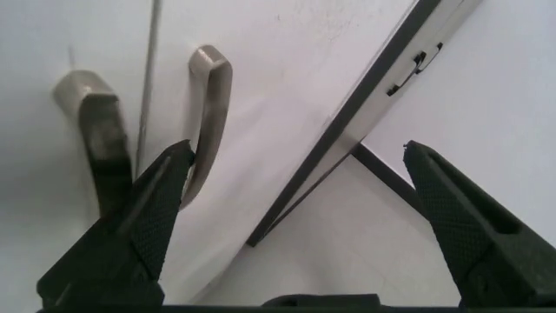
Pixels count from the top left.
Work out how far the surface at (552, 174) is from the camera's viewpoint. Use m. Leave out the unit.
0.880
